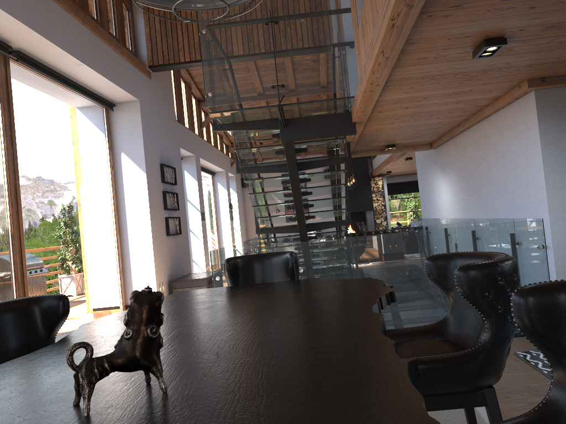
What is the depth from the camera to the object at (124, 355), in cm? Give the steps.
Edges: (161, 292), (84, 415)
Physical size across the line of sight: about 33.4 cm
Apparent size = sqrt((161 - 84)^2 + (415 - 292)^2) = 145 px
Focal length: about 490 px
Depth = focal length * physical size / apparent size = 490 * 33.4 / 145 = 112.9 cm
